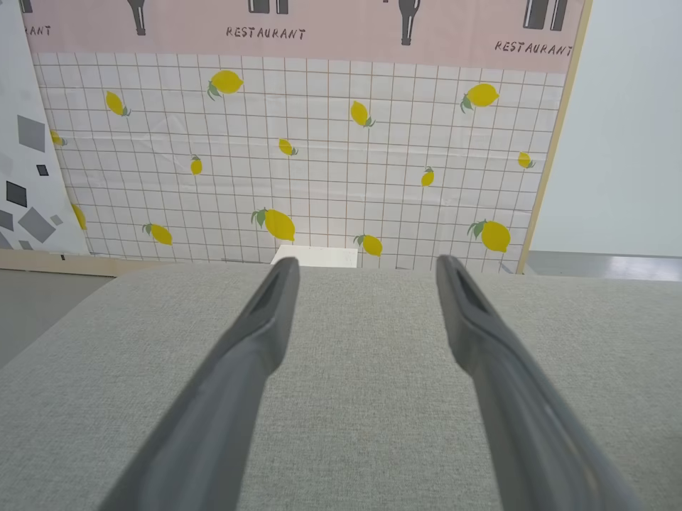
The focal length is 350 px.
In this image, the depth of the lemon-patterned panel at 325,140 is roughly 83 cm.
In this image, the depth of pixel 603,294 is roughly 39 cm.
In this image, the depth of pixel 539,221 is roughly 105 cm.
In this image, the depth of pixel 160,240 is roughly 98 cm.
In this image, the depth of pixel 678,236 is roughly 104 cm.
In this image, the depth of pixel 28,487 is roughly 21 cm.
